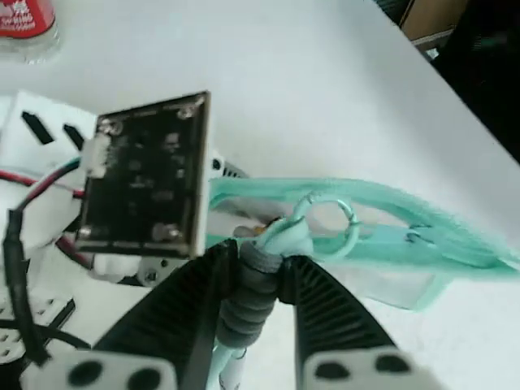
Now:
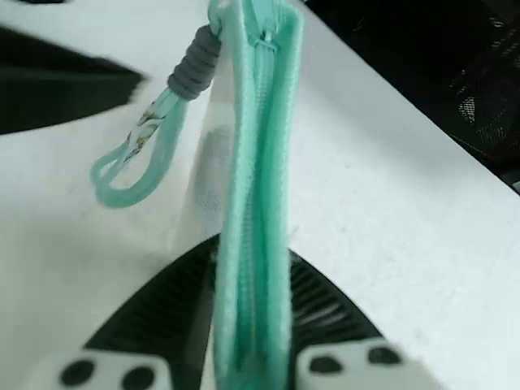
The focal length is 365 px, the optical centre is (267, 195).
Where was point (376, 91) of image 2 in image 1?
[501, 156]
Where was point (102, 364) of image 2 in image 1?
on the gripper
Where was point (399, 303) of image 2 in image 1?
[472, 370]
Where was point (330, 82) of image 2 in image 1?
[456, 137]
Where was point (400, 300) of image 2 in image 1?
[473, 367]
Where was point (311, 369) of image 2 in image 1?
on the gripper
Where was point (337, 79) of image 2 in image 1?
[464, 135]
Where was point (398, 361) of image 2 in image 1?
on the gripper
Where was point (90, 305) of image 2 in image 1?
hidden
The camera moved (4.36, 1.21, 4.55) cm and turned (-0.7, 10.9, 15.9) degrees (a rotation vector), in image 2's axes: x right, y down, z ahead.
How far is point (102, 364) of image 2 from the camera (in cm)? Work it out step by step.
Match in image 1: it moves with the camera, so can't triangulate
Depth ≈ 7.5 cm
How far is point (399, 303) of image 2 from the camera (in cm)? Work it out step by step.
Match in image 1: (472, 370)
Lens distortion: small
Without the rotation = (472, 370) rotated by (0.7, -10.9, -15.9) degrees = (423, 301)
Parallax in x = 423 − 399 = 24 px
Pixels from centre = 423 − 267 = 156 px
Depth = (focal length × move right − pixels from centre × move ahead) / parallax = (365 × 4.36 − 156 × 4.55) / 24 = (1591.4 − 709.8) / 24 = 881.6 / 24 = 36.7 cm
